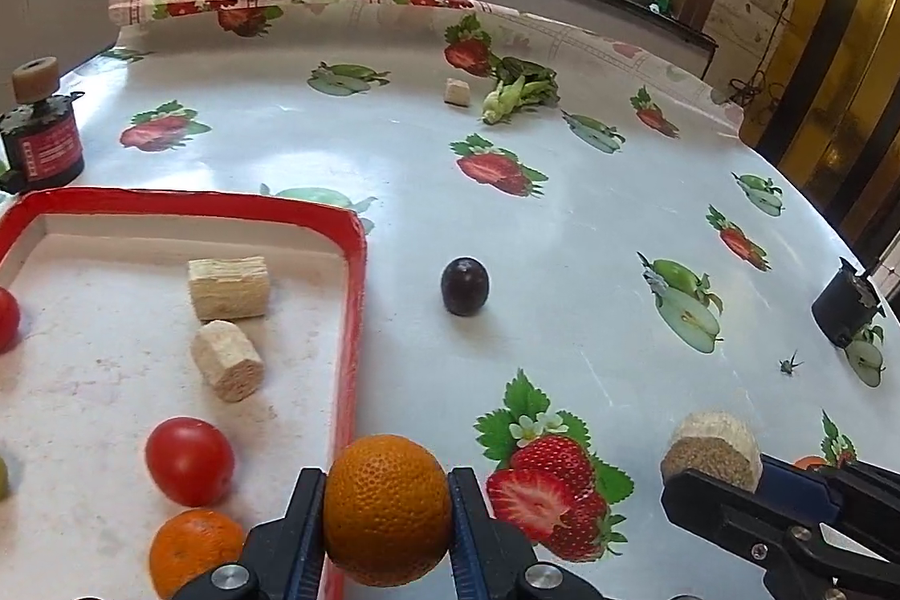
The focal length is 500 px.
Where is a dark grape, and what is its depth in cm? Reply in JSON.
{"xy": [465, 283], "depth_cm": 24.3}
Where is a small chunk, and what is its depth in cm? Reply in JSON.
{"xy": [229, 362], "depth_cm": 18.5}
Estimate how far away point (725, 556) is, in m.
0.189
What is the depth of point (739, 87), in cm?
105.2
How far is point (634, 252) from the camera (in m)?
0.328
